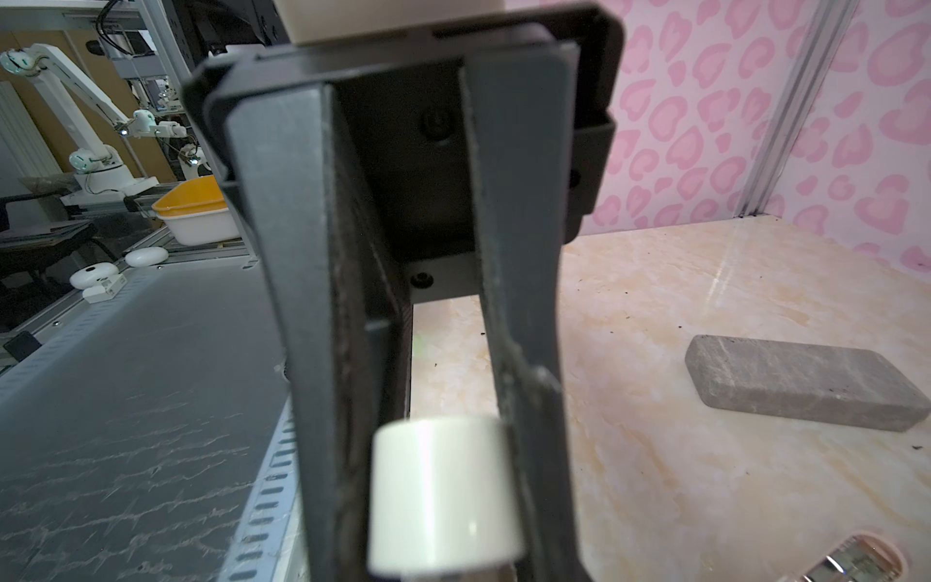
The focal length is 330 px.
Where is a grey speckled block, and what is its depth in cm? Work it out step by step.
Location: (777, 379)
Endpoints: (803, 419), (813, 345)
Size in the image = sqrt((813 - 803)^2 + (419 - 345)^2) = 75 px
Physical size: about 7.2 cm
Depth = focal length * physical size / size in the image = 330 * 7.2 / 75 = 31.7 cm
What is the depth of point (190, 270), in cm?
59.8
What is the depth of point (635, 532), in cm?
23.8
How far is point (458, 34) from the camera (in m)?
0.07
